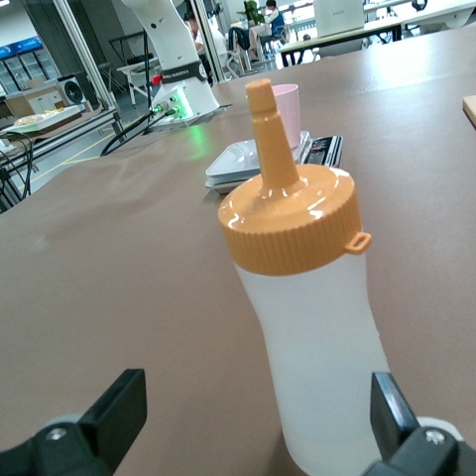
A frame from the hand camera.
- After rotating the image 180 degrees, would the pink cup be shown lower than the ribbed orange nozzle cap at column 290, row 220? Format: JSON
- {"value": "yes"}
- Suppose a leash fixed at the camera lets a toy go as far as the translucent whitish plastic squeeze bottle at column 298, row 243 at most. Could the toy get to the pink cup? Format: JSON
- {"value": "no"}
